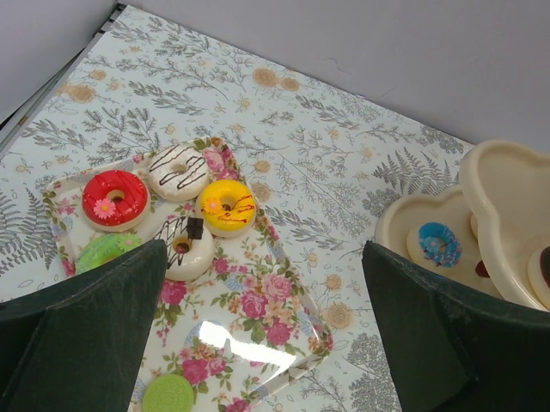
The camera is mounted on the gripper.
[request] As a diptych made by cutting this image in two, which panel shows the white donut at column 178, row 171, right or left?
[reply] left
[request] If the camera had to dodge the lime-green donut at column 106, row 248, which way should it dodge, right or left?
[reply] right
